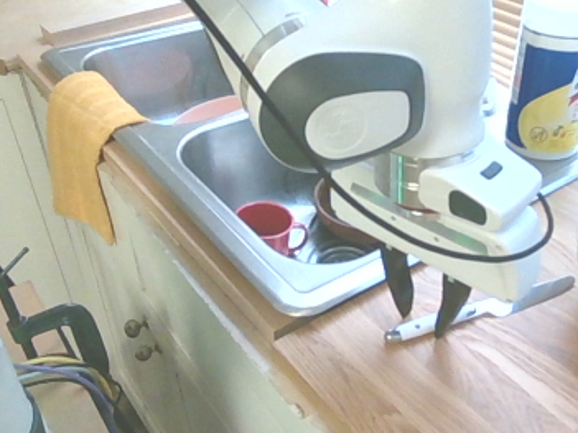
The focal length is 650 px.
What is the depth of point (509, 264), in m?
0.478
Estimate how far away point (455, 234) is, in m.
0.516
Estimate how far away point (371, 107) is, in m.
0.404
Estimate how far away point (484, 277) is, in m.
0.512
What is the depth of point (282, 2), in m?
0.458
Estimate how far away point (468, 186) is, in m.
0.465
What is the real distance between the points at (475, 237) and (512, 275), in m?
0.041
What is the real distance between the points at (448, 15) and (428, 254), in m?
0.212
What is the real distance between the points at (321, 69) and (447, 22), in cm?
8.7
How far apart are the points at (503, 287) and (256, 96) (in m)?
0.239
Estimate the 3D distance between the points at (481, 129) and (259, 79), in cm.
16.9
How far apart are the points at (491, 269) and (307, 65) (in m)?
0.220
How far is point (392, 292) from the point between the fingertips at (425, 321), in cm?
4.4
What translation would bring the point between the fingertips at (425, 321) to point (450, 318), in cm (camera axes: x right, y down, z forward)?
1.5, -1.1, -4.9
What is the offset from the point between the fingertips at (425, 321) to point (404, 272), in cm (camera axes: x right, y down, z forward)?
-2.3, -5.0, -2.1
